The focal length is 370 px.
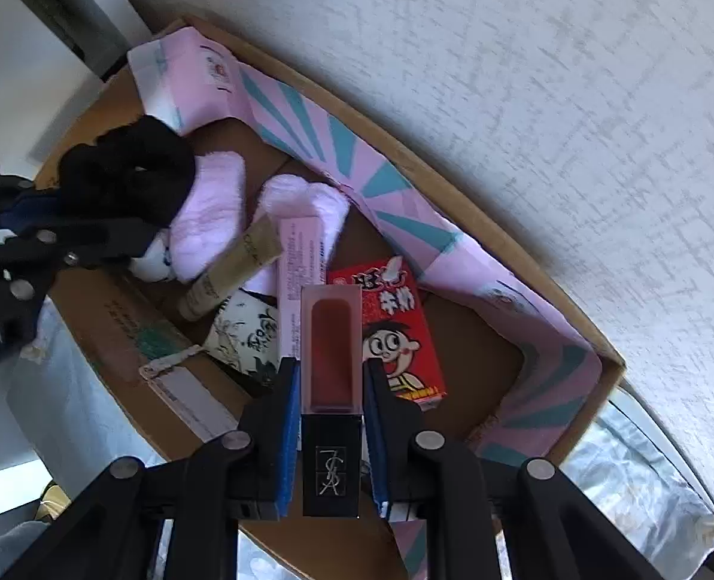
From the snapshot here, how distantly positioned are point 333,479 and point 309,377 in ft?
0.10

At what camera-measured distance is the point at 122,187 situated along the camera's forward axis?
0.15 metres

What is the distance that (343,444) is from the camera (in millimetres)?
94

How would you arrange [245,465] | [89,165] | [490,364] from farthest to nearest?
[490,364] → [89,165] → [245,465]

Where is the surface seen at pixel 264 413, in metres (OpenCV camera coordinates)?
(-0.022, 0.030, 0.084)

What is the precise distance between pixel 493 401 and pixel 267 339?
164 millimetres

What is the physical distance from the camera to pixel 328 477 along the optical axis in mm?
91

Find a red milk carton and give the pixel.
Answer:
(401, 324)

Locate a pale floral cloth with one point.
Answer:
(90,407)

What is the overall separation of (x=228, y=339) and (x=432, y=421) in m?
0.15

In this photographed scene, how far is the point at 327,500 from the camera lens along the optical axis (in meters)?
0.09

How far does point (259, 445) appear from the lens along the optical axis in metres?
0.07

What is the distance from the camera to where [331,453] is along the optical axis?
0.304 feet

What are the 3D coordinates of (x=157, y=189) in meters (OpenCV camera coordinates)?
(-0.098, -0.049, 0.157)

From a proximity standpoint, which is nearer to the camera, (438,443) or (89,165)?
(438,443)

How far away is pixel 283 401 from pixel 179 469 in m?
0.03

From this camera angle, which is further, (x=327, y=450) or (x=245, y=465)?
(x=327, y=450)

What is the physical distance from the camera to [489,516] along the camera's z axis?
52mm

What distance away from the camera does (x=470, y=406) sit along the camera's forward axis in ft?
0.80
